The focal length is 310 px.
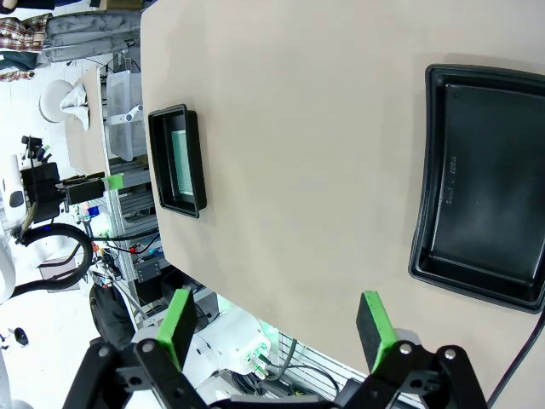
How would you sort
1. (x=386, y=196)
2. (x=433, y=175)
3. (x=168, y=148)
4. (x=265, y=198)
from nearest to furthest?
(x=433, y=175) < (x=386, y=196) < (x=265, y=198) < (x=168, y=148)

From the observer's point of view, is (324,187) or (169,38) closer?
(324,187)

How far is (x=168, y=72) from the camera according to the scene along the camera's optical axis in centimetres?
50.6

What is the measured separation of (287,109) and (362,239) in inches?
6.90

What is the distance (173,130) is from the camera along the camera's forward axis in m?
0.535

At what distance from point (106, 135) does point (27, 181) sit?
1.081m

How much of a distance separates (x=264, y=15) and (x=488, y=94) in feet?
0.904

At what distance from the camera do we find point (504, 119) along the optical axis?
192 millimetres

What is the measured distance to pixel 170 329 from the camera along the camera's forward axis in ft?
0.334

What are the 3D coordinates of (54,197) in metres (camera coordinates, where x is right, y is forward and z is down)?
(-0.333, 0.382, -0.024)

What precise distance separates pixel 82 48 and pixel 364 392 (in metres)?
2.544

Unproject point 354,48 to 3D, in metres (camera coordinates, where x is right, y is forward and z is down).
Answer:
(0.083, 0.268, -0.166)

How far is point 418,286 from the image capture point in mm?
293

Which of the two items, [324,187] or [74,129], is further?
[74,129]

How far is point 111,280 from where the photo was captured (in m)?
1.681

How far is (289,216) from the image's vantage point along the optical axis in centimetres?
39.6

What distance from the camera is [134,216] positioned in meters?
2.053

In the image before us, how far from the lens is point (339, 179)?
328 mm

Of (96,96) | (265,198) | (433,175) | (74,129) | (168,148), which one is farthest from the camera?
(74,129)

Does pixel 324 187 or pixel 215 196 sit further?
pixel 215 196

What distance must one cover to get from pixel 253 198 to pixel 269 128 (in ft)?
0.354

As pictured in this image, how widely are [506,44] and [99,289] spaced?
1970 mm

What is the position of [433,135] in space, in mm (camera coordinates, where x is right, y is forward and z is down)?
(130, 217, -63)
